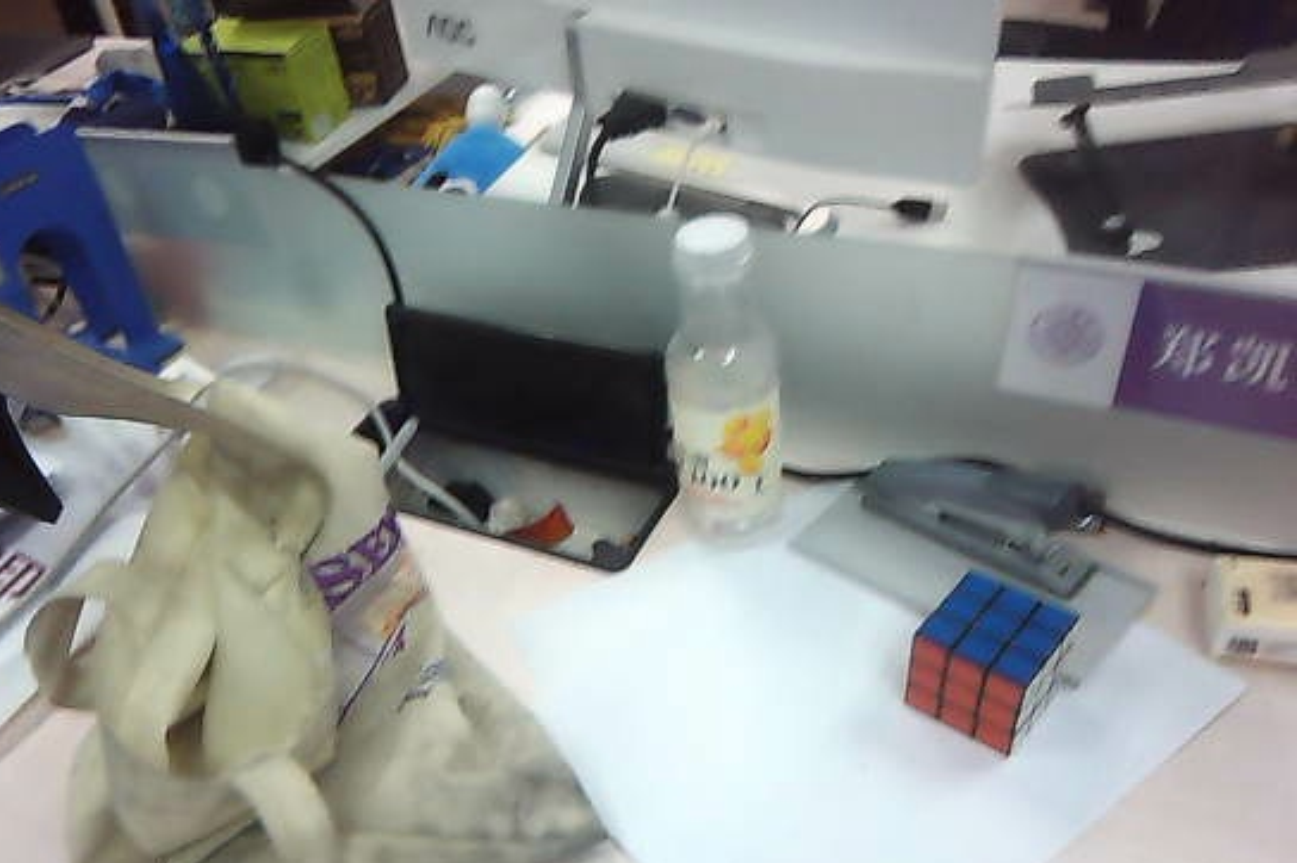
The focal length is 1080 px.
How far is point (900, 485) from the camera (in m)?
0.661
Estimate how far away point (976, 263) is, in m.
0.578
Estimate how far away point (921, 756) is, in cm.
55.6
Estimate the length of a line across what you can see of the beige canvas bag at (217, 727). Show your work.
Actual size ≈ 21.2 cm
Edges: (70, 818), (429, 597)
Size in the image = sqrt((429 - 70)^2 + (818 - 597)^2) = 422 px
